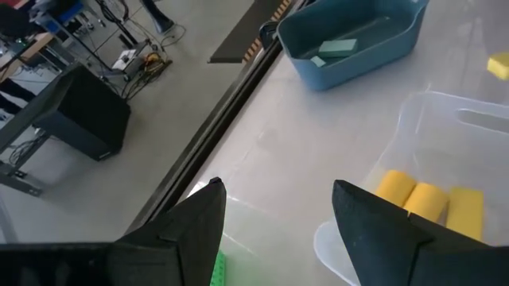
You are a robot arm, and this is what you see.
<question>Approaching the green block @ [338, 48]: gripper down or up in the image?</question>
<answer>Up.</answer>
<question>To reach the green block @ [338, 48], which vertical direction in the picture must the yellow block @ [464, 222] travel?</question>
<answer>Up.</answer>
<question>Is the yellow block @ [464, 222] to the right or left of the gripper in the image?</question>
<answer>Right.</answer>
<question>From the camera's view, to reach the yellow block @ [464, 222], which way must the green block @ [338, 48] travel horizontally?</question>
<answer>Right.</answer>
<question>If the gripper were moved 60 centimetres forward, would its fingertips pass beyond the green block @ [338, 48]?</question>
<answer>Yep.</answer>
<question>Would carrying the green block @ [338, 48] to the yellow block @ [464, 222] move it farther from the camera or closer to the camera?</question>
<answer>Closer.</answer>
